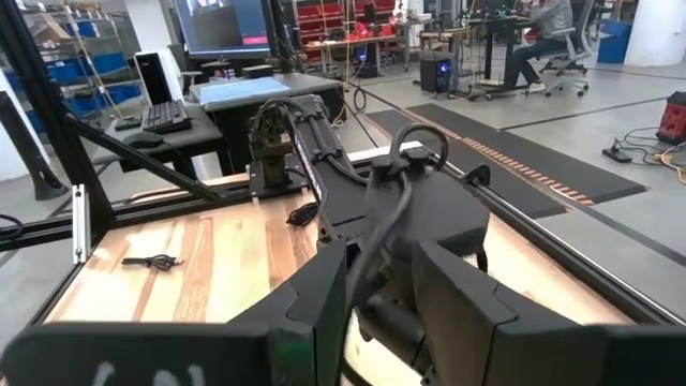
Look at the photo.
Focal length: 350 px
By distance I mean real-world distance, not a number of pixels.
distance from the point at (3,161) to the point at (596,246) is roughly 5.23 m
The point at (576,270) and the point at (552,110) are 4.39 m apart.
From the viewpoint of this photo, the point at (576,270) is 0.47 m away.
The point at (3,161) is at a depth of 3.58 m.
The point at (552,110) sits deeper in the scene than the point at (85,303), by 3.62 m.
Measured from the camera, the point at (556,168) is 2.76 m away.
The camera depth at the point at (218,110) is 1.10 m.
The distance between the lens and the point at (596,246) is 1.88 m.
